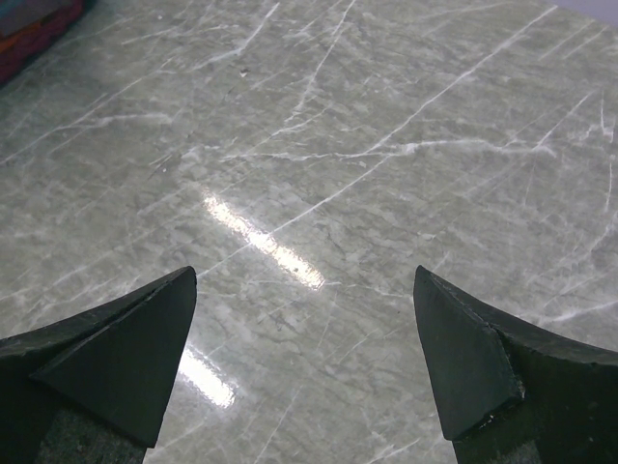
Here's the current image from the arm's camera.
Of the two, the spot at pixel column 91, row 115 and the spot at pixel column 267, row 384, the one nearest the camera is the spot at pixel column 267, row 384.
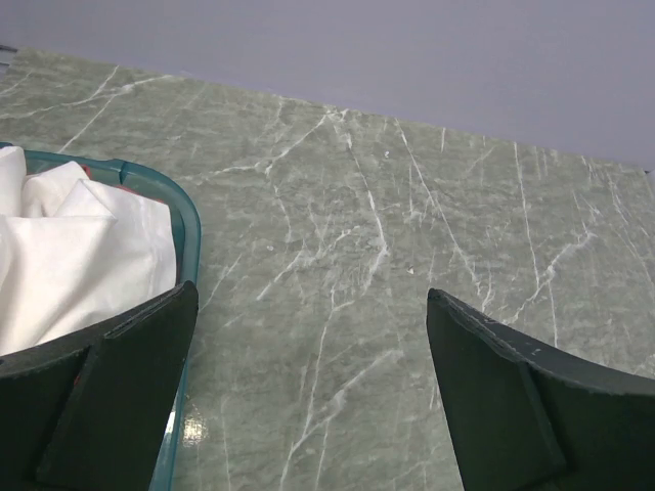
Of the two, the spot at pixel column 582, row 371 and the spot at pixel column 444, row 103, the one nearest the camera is the spot at pixel column 582, row 371.
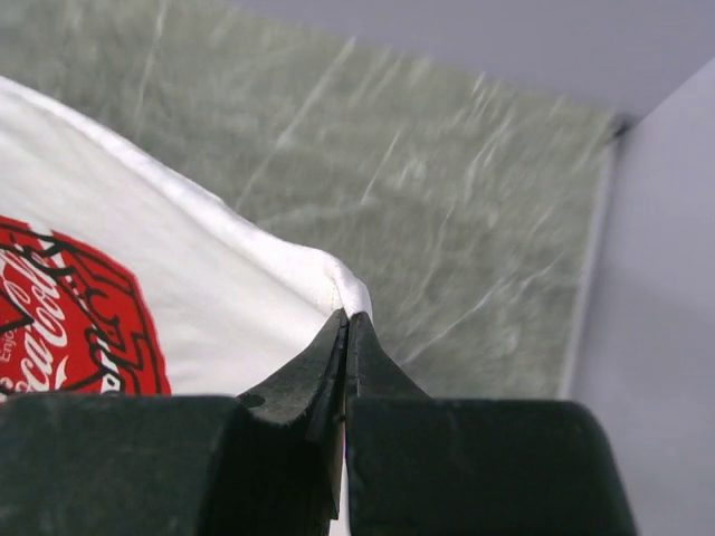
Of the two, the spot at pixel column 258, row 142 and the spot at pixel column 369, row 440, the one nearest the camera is the spot at pixel column 369, row 440.
